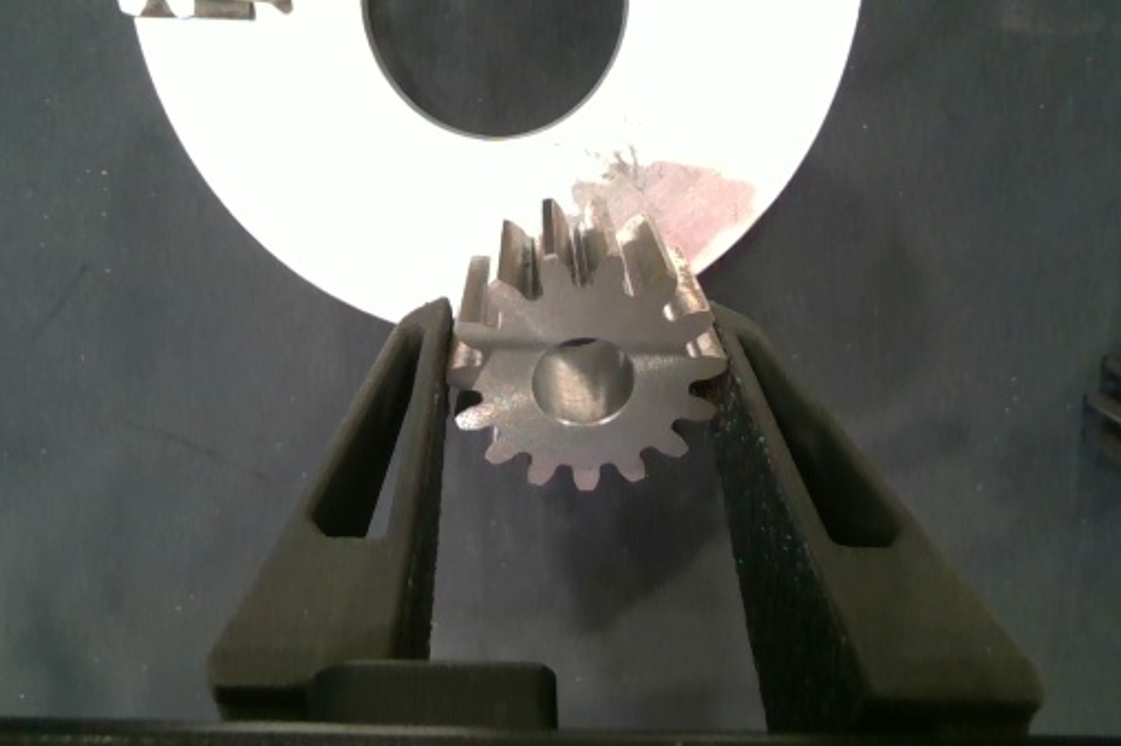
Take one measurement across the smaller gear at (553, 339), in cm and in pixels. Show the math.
Real span ≈ 3.8 cm
Edges: (459, 316), (710, 379)
Span in the image = √((710 − 459)² + (379 − 316)²) = 259 px
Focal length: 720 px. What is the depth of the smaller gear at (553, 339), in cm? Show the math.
Distance = focal length × real span / span in the image = 720 × 3.8 / 259 = 10.6 cm
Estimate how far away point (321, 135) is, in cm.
14.8
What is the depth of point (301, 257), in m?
0.158
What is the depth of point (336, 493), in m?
0.084
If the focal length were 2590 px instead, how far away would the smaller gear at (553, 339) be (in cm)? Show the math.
Distance = focal length × real span / span in the image = 2590 × 3.8 / 259 = 38.0 cm
